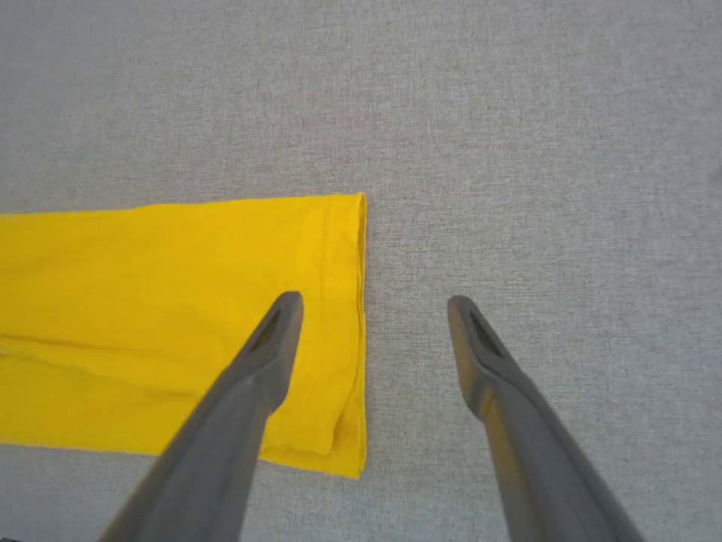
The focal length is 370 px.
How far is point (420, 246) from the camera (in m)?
0.179
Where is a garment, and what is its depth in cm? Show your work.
Pixel: (68, 318)
Endpoints: (122, 210), (122, 451)
Apparent size = 451 − 210 = 241 px
Actual size ≈ 13.1 cm
Depth = focal length × actual size / apparent size = 370 × 13.1 / 241 = 20.1 cm
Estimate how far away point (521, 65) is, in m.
0.187
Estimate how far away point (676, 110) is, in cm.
17.4
